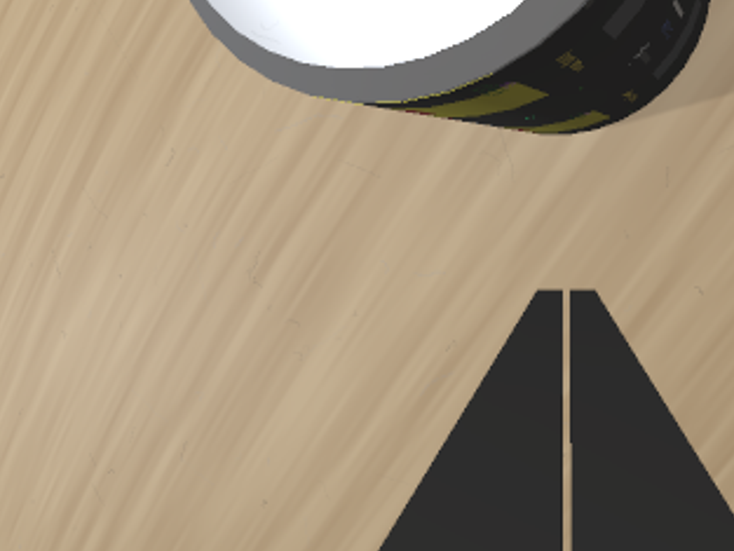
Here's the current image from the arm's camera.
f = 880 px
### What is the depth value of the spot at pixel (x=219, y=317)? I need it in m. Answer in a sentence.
The camera is separated from the spot at pixel (x=219, y=317) by 0.255 m.

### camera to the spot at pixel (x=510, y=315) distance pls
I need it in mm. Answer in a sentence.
The distance between the lens and the spot at pixel (x=510, y=315) is 217 mm.

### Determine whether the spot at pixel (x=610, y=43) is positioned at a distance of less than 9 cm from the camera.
Nope

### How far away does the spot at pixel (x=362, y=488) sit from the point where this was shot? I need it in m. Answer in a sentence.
The spot at pixel (x=362, y=488) has a depth from the camera of 0.242 m.

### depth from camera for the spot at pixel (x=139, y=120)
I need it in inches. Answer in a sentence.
The spot at pixel (x=139, y=120) appears at a camera distance of 10.3 in.

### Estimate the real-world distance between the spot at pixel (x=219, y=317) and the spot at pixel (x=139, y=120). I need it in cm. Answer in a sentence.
The segment joining the spot at pixel (x=219, y=317) and the spot at pixel (x=139, y=120) has a length of 6.4 cm.

